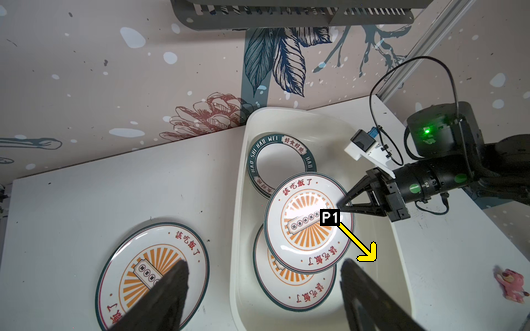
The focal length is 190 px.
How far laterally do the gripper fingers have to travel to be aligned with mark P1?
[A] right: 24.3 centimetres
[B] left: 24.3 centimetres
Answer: A
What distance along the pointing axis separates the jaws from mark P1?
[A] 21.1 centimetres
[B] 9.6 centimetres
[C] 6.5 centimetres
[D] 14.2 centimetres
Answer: A
